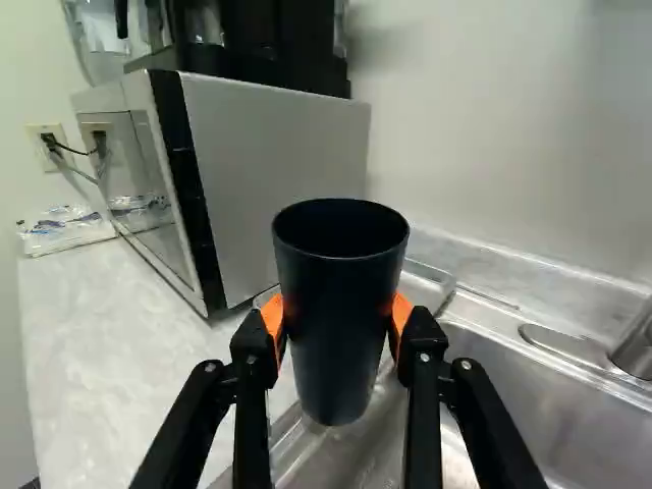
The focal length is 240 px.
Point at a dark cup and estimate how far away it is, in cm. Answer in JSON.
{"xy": [338, 247], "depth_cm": 18.6}
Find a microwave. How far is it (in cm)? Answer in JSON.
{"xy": [200, 157], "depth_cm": 26.0}
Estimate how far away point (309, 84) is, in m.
0.376
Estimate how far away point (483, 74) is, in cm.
39.1
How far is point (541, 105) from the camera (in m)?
0.360
